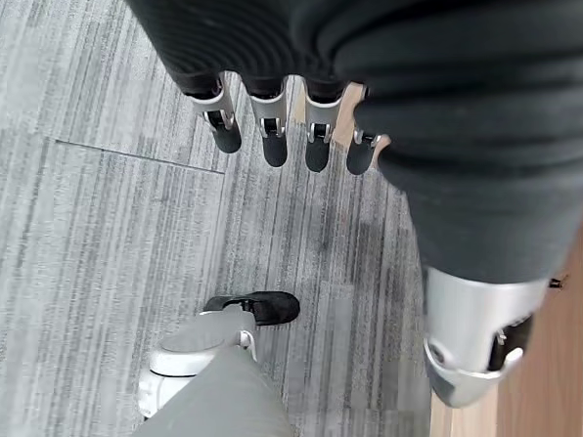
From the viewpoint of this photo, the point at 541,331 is 0.640 m away.
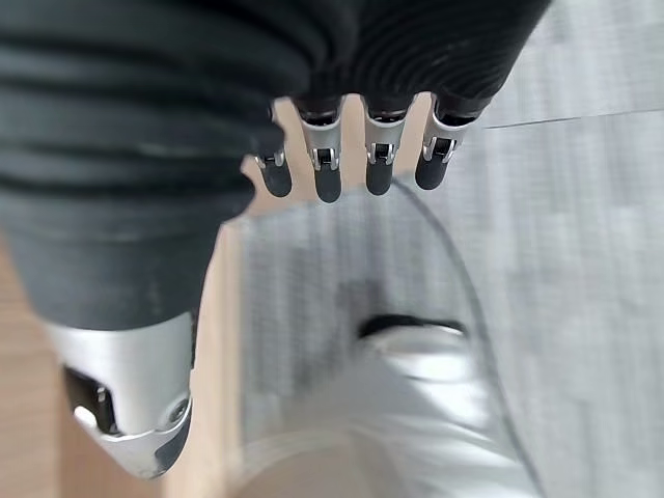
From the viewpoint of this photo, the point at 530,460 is 0.541 m away.
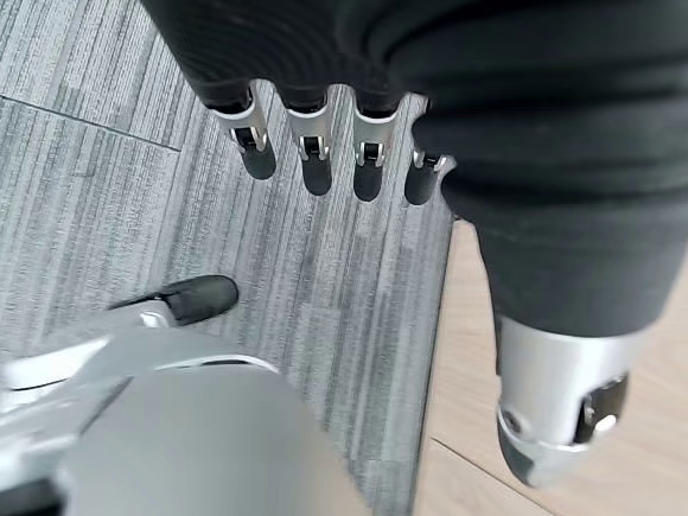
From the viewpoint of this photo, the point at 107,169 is 0.537 m away.
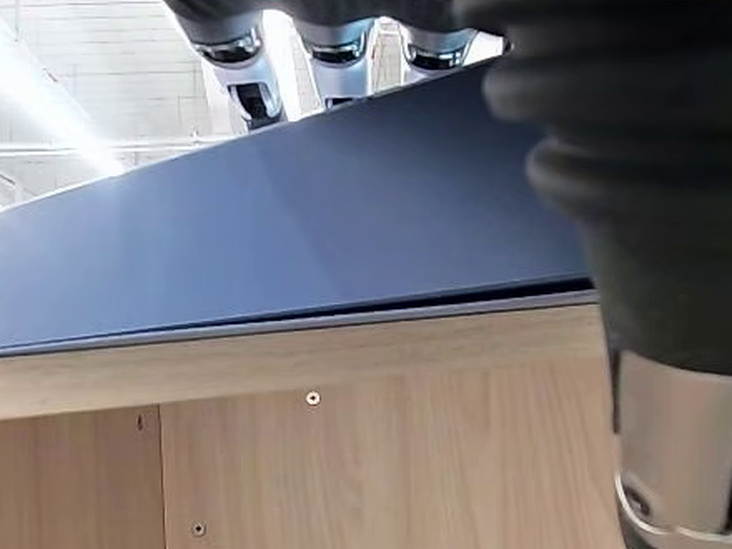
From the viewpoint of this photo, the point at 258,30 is 0.114 m away.
